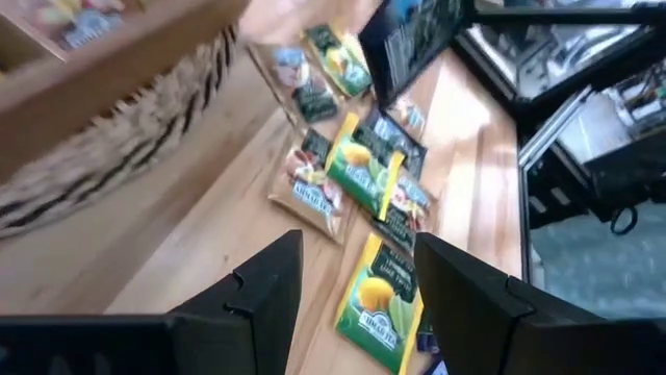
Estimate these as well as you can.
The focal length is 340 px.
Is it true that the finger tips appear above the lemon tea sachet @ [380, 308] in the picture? yep
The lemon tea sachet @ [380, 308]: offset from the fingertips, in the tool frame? 0.8 inches to the right, 3.9 inches down, 3.6 inches forward
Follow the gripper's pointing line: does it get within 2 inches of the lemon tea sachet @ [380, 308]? nope
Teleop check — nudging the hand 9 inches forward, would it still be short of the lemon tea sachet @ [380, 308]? nope
